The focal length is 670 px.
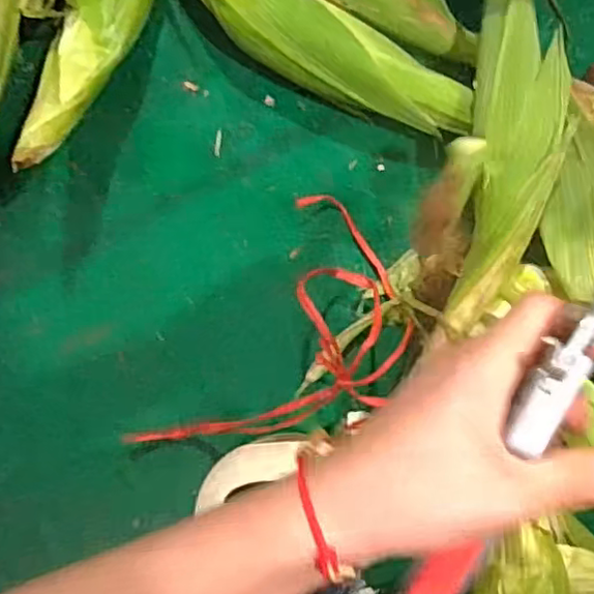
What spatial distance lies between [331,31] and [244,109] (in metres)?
0.104

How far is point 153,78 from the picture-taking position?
22.34 inches

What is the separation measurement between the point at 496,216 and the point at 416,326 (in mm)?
104

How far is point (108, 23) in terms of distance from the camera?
1.705ft

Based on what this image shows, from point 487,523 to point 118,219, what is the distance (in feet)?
1.393

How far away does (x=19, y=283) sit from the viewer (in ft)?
1.956

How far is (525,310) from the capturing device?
255mm

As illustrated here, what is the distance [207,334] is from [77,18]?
24.6 centimetres

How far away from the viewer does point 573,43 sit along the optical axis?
500 mm

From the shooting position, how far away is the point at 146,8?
0.543 metres

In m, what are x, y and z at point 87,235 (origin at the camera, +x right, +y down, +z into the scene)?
(-0.155, -0.050, 0.581)

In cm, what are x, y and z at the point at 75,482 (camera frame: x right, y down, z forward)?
(-16.3, 14.5, 58.5)

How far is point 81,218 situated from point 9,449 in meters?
0.194

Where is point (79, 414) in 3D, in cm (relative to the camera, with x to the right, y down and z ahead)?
(-16.1, 9.2, 58.6)

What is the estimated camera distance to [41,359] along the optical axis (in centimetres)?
59.5

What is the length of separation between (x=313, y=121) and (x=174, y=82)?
0.114m

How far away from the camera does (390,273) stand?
1.687ft

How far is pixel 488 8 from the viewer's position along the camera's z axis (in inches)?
17.65
